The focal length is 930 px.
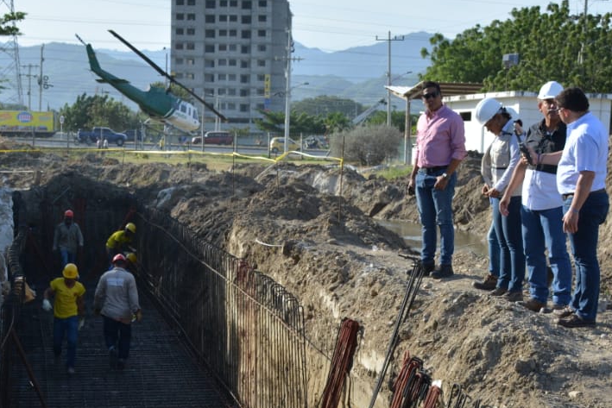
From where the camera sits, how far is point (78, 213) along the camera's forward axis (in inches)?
745

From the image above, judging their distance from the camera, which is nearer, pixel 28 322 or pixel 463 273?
pixel 463 273

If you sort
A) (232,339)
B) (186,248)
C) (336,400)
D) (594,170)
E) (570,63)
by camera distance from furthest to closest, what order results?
(570,63)
(186,248)
(232,339)
(336,400)
(594,170)

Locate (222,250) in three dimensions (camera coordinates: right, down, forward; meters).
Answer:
(-1.00, 0.56, 11.09)

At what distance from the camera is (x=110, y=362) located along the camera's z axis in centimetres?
1166

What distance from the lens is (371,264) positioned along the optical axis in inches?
348

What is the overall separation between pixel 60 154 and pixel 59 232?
14.3m

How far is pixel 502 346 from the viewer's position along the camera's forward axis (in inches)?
226

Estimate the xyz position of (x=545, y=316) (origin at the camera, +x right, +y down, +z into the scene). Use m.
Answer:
(1.69, 0.80, 6.54)

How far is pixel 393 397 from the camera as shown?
5999 mm

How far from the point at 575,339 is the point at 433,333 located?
98 centimetres

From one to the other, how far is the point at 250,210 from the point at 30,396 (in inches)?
164

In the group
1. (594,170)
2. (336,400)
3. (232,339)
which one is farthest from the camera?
(232,339)

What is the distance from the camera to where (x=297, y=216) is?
1309 centimetres

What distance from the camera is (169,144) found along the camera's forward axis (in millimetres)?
48321

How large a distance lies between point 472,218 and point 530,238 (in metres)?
14.3

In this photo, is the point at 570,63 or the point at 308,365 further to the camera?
the point at 570,63

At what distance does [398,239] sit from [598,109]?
750 inches

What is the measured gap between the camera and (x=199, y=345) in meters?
12.1

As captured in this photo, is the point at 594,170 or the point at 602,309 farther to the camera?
the point at 602,309

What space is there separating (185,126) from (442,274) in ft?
142

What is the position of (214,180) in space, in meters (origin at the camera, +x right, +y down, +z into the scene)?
(-1.81, -0.46, 18.41)

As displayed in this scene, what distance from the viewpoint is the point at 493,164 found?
25.0 feet
